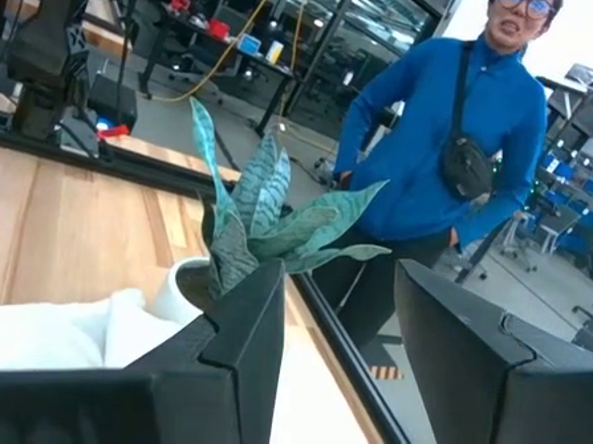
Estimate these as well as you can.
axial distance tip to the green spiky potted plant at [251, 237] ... 21.7 cm.
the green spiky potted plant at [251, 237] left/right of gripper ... Left.
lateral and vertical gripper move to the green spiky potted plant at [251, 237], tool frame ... Left: 5.8 cm; down: 9.1 cm.
